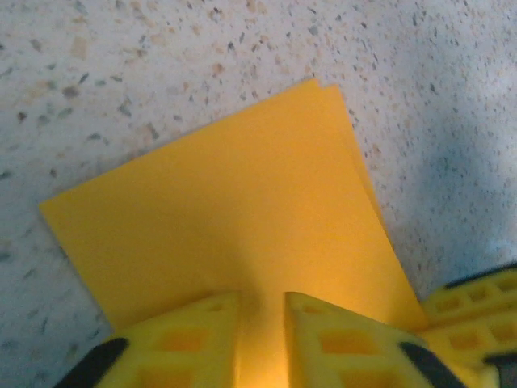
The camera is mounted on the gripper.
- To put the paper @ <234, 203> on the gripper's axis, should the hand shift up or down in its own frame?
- Up.
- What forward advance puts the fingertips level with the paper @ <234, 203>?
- About 1.6 centimetres.
